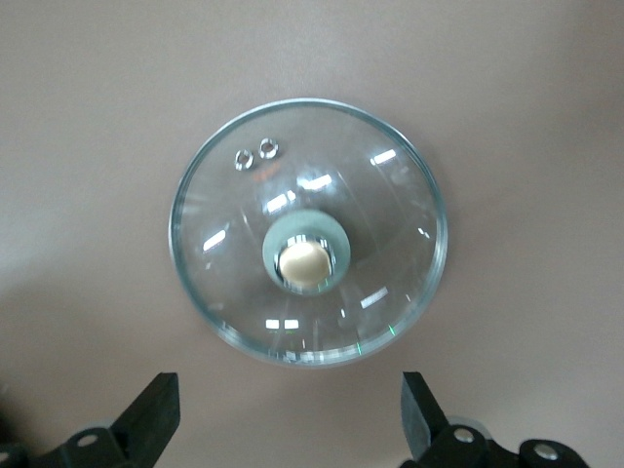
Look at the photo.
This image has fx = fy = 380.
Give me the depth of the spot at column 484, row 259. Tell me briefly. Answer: Around 34.0 cm.
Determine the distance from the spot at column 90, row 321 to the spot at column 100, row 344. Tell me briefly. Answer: About 2.6 cm apart.
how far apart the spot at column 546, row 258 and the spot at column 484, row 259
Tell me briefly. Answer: 5.7 cm
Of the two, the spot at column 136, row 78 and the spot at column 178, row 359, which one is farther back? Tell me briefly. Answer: The spot at column 178, row 359 lies farther out.
